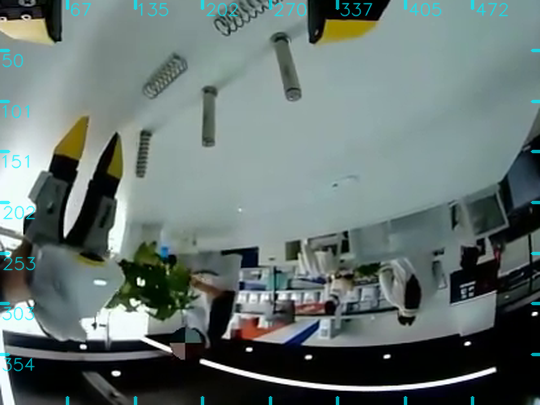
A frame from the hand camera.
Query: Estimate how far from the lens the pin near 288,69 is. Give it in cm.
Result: 17.5 centimeters
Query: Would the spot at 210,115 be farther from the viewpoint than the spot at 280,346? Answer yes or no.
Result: No
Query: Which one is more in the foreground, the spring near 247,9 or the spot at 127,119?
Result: The spring near 247,9
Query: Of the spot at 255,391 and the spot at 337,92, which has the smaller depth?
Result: The spot at 337,92
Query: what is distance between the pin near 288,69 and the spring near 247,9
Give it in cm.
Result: 5.2 centimeters
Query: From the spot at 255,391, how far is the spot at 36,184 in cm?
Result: 426.5 centimeters
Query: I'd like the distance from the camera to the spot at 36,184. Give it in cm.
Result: 17.6 centimeters
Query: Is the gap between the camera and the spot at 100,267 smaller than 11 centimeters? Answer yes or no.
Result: No
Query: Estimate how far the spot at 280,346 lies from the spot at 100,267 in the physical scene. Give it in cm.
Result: 458.5 centimeters
